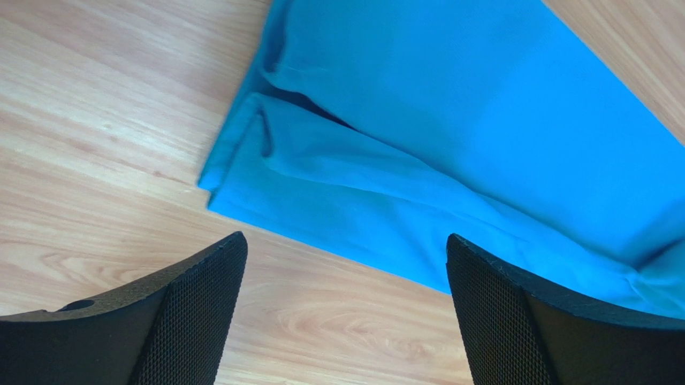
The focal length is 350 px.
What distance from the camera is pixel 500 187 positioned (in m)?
0.271

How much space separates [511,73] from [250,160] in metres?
0.178

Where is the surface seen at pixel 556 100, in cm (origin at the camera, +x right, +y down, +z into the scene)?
(14.9, -6.7, 24.4)

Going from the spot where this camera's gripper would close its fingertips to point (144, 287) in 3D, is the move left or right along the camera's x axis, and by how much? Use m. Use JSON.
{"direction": "left", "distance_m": 0.050}

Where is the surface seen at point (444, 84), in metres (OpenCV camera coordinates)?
(0.062, -0.071, 0.220)

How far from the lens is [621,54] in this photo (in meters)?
0.239

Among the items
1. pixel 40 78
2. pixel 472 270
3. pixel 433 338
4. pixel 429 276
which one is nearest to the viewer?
pixel 472 270

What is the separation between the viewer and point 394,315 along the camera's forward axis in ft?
1.036

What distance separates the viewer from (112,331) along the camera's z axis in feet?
0.210

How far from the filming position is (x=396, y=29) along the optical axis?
0.197 meters

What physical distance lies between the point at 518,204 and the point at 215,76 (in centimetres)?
24.3

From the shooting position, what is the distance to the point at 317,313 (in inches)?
11.45

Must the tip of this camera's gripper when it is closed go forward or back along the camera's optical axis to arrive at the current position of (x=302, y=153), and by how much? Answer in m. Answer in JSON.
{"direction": "forward", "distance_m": 0.058}

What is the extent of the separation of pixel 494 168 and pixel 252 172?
0.175 m

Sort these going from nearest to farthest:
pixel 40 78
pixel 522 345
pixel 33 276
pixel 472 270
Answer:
pixel 522 345, pixel 472 270, pixel 40 78, pixel 33 276

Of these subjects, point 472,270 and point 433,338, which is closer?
point 472,270

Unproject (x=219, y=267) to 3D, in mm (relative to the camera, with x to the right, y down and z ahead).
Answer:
(-43, 24, 116)

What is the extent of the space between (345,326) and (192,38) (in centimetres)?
24.8

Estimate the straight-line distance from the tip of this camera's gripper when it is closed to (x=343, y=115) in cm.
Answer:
9.5

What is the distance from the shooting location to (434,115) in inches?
8.98

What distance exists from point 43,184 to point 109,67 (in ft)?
0.260

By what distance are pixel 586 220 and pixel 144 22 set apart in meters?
0.364

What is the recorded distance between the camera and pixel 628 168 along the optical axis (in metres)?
0.292

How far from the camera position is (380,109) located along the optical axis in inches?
8.59

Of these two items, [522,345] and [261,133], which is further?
[261,133]

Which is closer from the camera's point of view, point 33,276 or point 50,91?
point 50,91

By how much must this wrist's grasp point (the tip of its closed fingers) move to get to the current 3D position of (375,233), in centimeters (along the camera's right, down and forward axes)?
(2.3, 1.0, 11.5)
